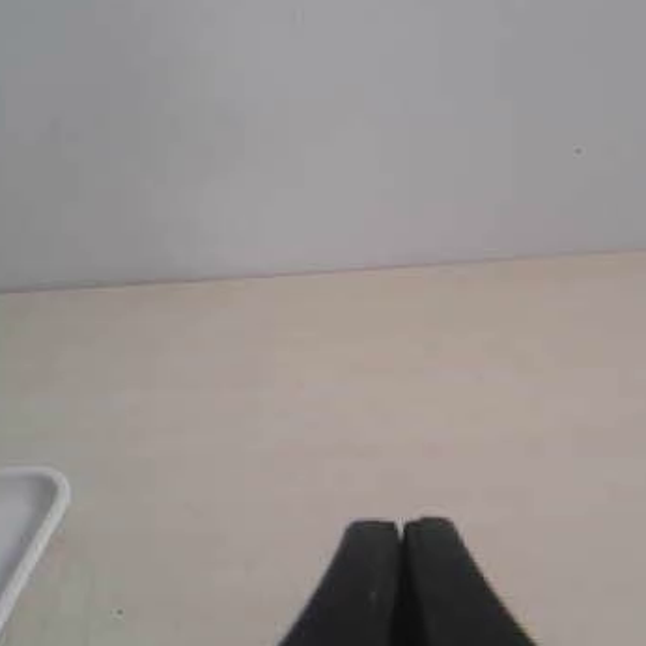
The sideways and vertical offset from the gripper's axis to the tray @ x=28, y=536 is 0.17 m left and 0.18 m down.
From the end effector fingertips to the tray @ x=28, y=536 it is 0.38 m.
